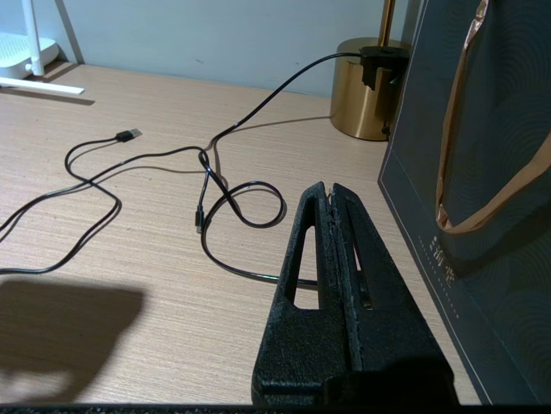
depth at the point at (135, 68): 0.673 m
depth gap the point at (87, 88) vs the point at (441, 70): 0.308 m
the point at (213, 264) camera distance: 0.350 m
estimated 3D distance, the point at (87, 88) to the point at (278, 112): 0.309 m
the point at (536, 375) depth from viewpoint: 0.211 m
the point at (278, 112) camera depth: 0.556 m
